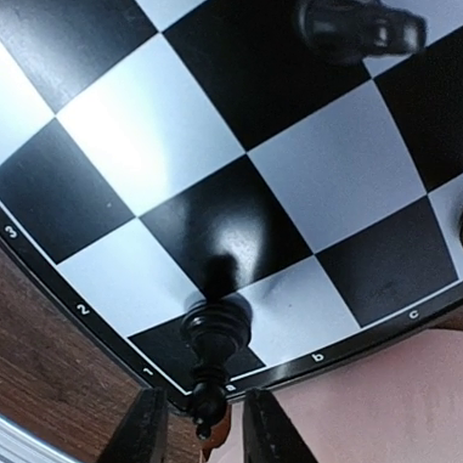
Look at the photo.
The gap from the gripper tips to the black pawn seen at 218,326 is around 22 millimeters.
